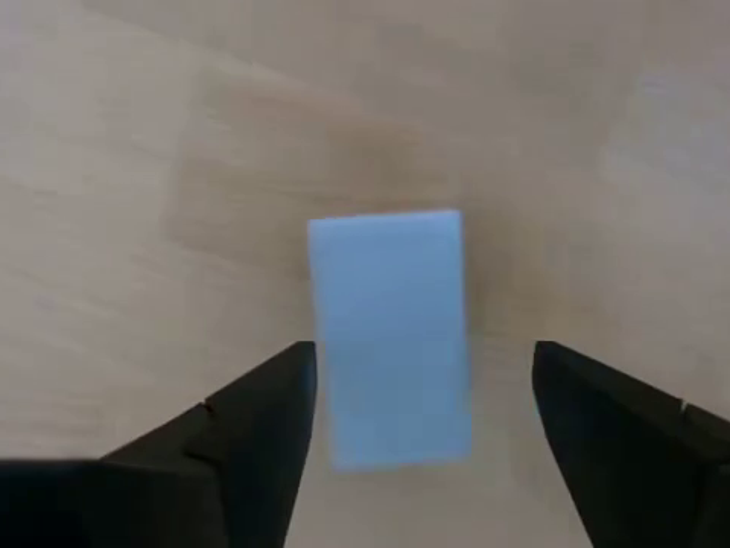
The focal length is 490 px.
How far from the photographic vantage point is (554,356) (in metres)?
0.095

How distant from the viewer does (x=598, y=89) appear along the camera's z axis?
0.390 ft

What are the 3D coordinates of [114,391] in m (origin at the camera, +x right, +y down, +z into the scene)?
(-0.068, 0.032, 0.136)

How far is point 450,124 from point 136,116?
0.077 m

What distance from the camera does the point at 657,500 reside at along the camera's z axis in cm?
6.5

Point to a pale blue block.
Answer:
(390, 335)

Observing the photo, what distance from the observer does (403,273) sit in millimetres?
114

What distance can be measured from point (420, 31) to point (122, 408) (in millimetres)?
125

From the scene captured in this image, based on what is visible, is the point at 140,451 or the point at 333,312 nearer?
the point at 140,451

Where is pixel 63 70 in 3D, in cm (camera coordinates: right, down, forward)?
(-7.2, -4.8, 11.9)

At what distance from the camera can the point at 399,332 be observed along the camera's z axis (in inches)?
4.57

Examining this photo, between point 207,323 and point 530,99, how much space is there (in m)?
0.100

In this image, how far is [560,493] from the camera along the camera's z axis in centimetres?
14.2

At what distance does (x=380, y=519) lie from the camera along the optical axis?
5.66 inches

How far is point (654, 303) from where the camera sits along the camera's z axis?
130mm

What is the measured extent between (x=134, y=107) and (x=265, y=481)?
0.310 feet

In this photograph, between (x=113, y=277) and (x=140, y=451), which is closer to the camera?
(x=140, y=451)

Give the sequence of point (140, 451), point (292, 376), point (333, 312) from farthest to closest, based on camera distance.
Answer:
point (333, 312), point (292, 376), point (140, 451)
